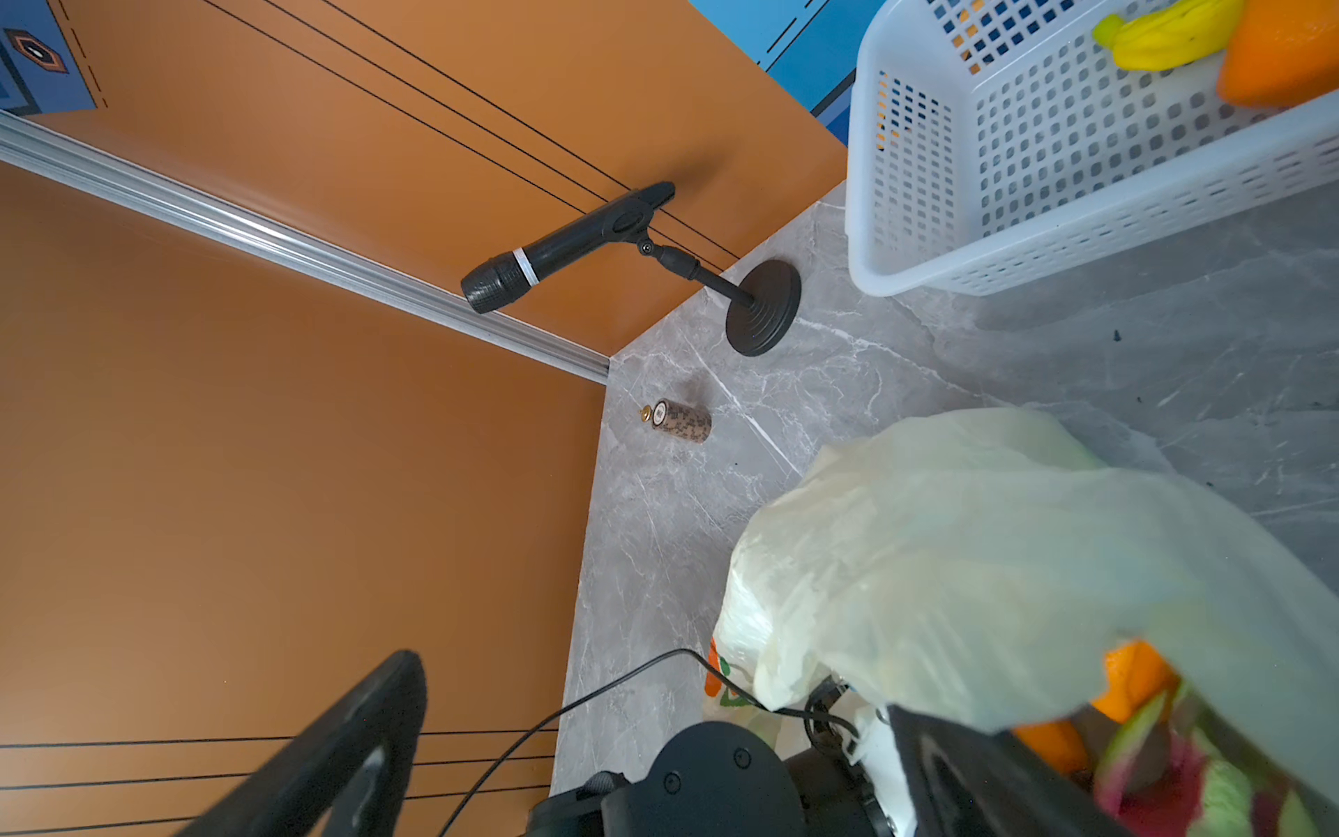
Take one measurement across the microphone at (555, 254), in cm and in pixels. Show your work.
Real size ≈ 22.8 cm
Edges: (466, 298), (671, 199)
Size in the image = √((671 − 466)² + (298 − 199)²) = 228 px
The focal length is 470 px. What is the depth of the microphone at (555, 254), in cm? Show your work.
Distance = focal length × real size ÷ size in the image = 470 × 22.8 ÷ 228 = 47.0 cm
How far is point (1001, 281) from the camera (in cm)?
32.7
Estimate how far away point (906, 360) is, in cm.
40.3
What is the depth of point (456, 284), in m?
0.821
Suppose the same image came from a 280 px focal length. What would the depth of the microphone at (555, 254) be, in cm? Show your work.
Distance = focal length × real size ÷ size in the image = 280 × 22.8 ÷ 228 = 28.0 cm
